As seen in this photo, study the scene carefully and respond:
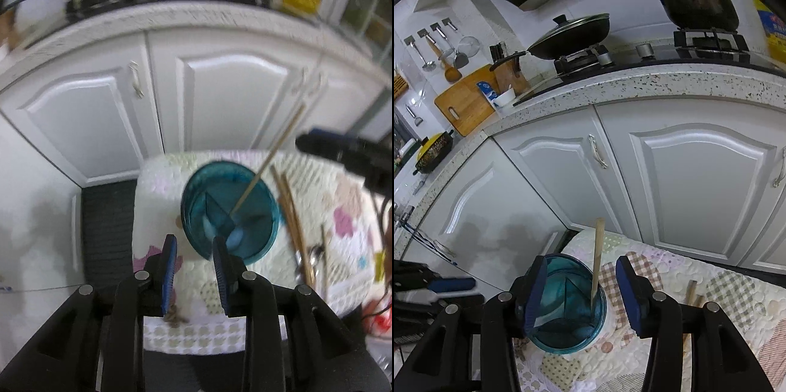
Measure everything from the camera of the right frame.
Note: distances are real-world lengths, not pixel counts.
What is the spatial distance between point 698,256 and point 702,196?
34.1 cm

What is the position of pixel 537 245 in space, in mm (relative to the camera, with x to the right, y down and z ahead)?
(-256, 239, 860)

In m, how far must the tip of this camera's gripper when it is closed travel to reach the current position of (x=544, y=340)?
0.145

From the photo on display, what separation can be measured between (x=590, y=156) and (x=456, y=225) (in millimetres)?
505

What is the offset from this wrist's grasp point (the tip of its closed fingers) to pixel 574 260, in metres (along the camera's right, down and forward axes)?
(-0.012, 0.027, 0.082)

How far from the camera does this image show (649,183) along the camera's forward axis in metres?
0.472

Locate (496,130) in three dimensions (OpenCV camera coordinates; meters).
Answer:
(-0.296, -0.220, 0.523)

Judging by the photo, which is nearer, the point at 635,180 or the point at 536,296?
the point at 536,296

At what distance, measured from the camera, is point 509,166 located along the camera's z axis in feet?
2.270

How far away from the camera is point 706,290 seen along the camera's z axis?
22.8cm

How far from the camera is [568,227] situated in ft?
3.339

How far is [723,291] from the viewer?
212 millimetres

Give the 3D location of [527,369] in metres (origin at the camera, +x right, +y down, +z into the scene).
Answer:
(-0.114, 0.325, 0.222)

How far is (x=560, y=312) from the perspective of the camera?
0.688 feet

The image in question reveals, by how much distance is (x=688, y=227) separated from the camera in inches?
20.96

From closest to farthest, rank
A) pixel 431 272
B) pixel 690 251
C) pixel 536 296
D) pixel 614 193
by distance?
pixel 536 296
pixel 431 272
pixel 614 193
pixel 690 251

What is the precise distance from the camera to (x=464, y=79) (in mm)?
646

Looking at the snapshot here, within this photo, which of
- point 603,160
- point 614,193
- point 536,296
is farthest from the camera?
point 614,193

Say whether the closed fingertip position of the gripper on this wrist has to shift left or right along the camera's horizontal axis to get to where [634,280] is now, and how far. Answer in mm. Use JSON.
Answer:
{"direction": "right", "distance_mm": 31}

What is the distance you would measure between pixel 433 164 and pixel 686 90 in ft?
3.207

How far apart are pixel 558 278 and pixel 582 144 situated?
1.105 ft

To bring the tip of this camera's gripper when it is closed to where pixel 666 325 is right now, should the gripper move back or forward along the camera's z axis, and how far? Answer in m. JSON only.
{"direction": "back", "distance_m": 0.071}

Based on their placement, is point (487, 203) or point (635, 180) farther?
point (487, 203)

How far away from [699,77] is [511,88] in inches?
31.72

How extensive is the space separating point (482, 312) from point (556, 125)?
0.453m

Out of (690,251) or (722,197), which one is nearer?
(722,197)

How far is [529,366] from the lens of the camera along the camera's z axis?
0.227 meters
